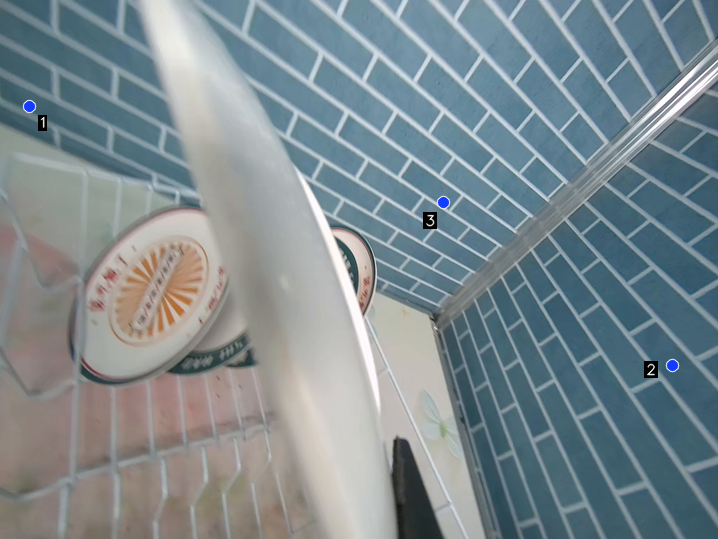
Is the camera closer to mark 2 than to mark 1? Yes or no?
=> yes
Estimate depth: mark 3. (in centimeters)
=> about 58.1 centimeters
